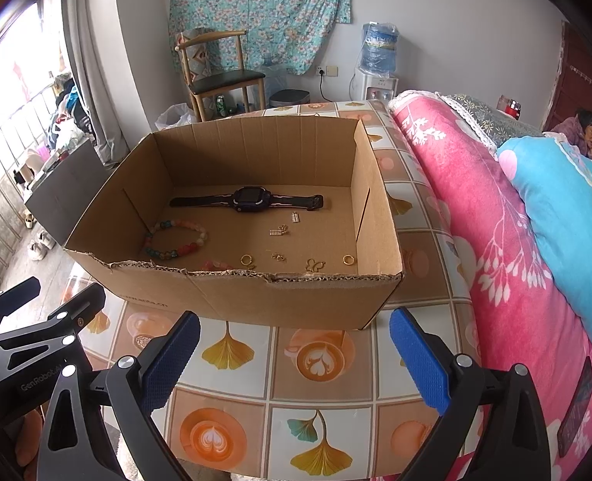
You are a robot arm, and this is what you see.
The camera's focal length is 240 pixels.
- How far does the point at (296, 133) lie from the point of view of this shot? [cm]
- ~28.5 cm
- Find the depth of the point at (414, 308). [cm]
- ~22.3 cm
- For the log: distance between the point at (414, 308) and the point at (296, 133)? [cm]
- ~25.1 cm
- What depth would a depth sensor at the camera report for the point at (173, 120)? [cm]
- ~135.5 cm
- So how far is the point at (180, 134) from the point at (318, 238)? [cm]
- ~24.4 cm
